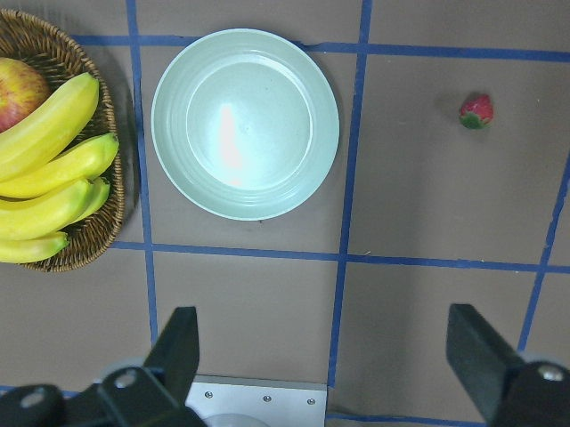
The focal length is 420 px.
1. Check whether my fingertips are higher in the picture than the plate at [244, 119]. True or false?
False
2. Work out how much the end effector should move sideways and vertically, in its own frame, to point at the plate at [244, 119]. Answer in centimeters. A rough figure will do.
Left by 7 centimeters, up by 8 centimeters
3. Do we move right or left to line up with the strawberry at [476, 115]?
Right
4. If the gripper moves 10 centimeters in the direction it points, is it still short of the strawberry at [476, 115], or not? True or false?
True
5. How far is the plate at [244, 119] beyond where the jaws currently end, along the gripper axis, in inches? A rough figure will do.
12 inches
